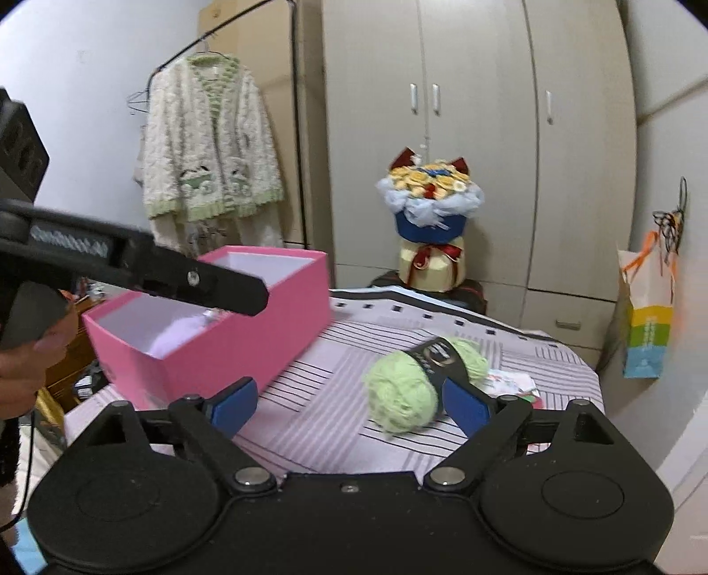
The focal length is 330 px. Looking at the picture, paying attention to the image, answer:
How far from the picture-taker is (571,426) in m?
0.07

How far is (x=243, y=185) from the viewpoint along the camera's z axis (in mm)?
1162

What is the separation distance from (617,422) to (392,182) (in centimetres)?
93.6

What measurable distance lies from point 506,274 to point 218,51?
1457 mm

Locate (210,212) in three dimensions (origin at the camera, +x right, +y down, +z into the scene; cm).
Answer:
(-48.5, -33.3, 105.1)

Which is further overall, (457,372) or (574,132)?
(574,132)

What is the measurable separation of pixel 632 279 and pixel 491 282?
54.1cm

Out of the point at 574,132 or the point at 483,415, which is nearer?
the point at 483,415

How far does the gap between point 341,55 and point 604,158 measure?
0.92 m

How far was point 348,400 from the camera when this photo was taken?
0.35 metres

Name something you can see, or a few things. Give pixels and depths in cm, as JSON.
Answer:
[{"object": "yarn", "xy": [405, 389], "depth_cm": 27.6}]

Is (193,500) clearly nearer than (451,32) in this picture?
Yes

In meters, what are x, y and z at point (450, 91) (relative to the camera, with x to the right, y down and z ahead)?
(0.311, -0.662, 0.819)

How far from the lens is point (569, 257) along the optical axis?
870mm

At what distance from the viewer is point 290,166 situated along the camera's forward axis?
4.163 feet

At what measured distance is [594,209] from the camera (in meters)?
0.77

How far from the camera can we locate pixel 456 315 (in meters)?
0.54

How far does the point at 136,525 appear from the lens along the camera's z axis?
0.04 metres
